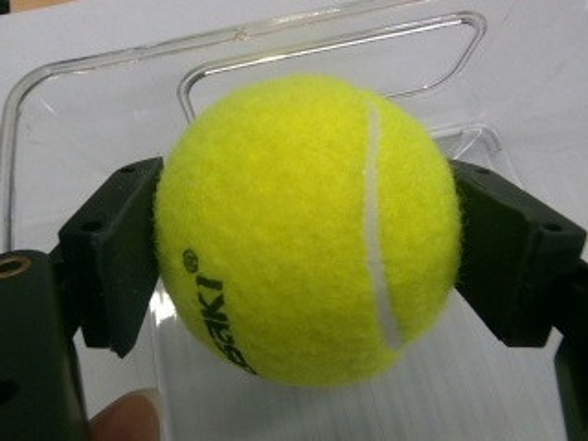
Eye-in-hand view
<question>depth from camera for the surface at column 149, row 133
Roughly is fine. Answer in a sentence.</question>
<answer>The surface at column 149, row 133 has a depth from the camera of 18 cm.</answer>
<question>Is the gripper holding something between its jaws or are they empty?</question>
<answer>The gripper's jaws are closed around a tennis ball.</answer>
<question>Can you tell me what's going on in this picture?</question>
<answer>A black two-jawed gripper is holding a yellow-green tennis ball above a clear plastic container on a pale surface, with a fingertip visible at the bottom edge.</answer>
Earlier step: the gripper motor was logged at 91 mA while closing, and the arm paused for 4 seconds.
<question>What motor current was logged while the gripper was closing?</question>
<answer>The logged motor current was 91 mA.</answer>
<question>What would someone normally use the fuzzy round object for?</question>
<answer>It is normally used for playing tennis.</answer>
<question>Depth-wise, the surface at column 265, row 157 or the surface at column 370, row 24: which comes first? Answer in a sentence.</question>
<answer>Of the surface at column 265, row 157 and the surface at column 370, row 24, the one in front from the camera's view is the surface at column 265, row 157.</answer>
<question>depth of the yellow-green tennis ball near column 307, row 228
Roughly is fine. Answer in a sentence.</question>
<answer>The z-distance from the camera to the yellow-green tennis ball near column 307, row 228 is 7 cm.</answer>
